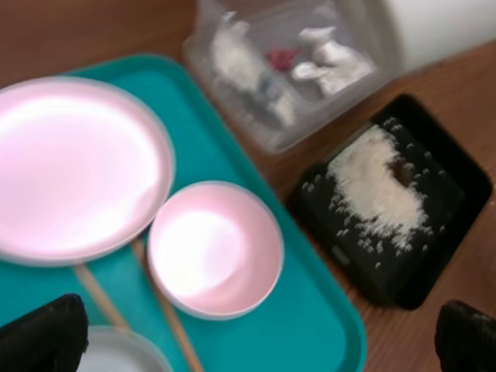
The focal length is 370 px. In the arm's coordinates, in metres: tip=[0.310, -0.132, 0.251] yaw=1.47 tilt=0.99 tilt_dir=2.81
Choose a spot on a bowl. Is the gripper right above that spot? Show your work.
Bowl: at (122, 363)
Spot straight below the gripper: (165, 355)
Gap right in the image ~ -0.029 m
Gap up in the image ~ -0.006 m
Image right, in the arm's axes = (cos(yaw), sin(yaw)) = (cos(1.47), sin(1.47)) = (0.101, 0.995)
Image up, in the arm's axes = (-sin(yaw), cos(yaw)) = (-0.995, 0.101)
Move = gap right * image right + gap up * image up = -0.029 * (0.101, 0.995) + (-0.006) * (-0.995, 0.101) = (0.003, -0.029) m
Target = tip + move = (0.310, -0.132) + (0.003, -0.029) = (0.313, -0.161) m
Length of the move = sqrt(0.003**2 + (-0.029)**2) = 0.029 m
Lined up (within 0.02 m)? 0.029 >= 0.02, so no
